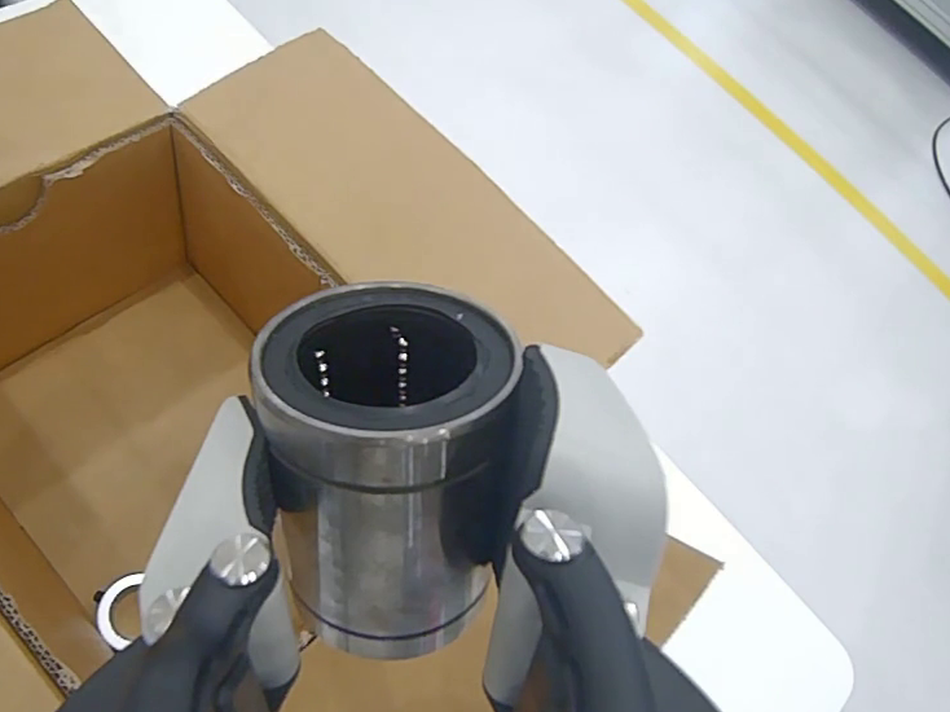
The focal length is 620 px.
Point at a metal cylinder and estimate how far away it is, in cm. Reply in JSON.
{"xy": [383, 389], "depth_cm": 13.6}
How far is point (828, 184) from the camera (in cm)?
189.5
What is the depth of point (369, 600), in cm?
12.0
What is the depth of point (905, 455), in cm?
148.2
